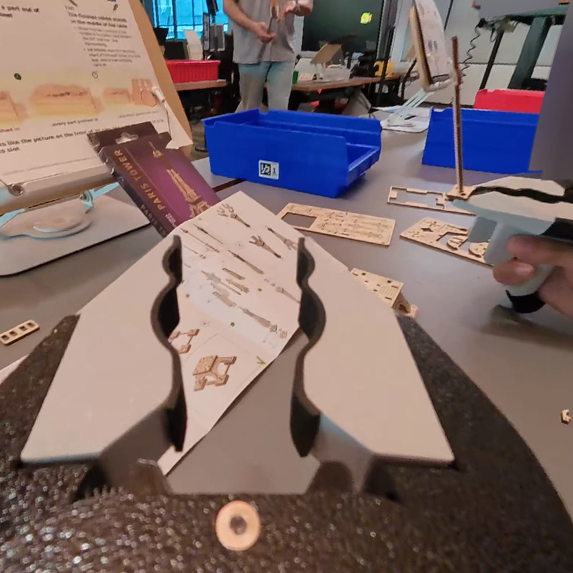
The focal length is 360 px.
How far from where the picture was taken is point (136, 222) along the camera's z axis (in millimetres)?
488

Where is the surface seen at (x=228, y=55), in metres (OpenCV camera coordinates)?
(-0.683, -2.600, 3.914)

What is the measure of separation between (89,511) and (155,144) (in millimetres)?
421

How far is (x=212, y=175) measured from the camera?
70.5 centimetres

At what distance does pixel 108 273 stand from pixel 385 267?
31.9 cm

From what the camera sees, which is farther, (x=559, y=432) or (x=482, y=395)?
(x=559, y=432)

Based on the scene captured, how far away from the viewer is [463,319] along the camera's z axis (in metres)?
0.37

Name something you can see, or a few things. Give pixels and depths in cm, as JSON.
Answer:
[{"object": "printed instruction sheet", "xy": [232, 294], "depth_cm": 32.8}]

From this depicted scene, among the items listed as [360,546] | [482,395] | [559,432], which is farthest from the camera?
[559,432]

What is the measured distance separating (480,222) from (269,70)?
10.077ft

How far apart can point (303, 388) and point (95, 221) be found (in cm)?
50.5

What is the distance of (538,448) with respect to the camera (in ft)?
0.85

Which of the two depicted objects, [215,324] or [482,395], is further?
[215,324]

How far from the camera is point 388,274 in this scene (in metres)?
0.43

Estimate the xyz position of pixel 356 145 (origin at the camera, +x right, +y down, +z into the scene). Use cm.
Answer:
(13.6, -29.2, 75.5)

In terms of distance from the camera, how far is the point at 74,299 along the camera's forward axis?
338 millimetres

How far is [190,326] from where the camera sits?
30.4 centimetres

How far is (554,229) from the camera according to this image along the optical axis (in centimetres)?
28.4
